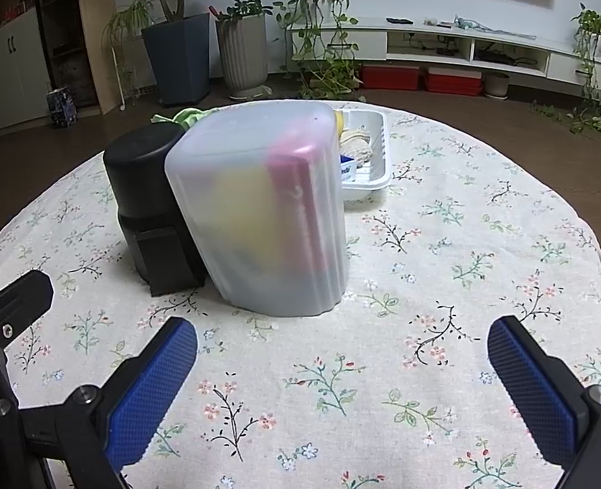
Q: does the spot at (175, 17) exceed 100 centimeters in distance from the camera
Answer yes or no.
A: yes
Q: Tell me whether the spot at (518, 150) is closer to the camera than the spot at (280, 267). Answer yes or no.
A: no
Q: The spot at (315, 308) vs the spot at (377, 74): is the first one farther from the camera? Answer yes or no.
A: no
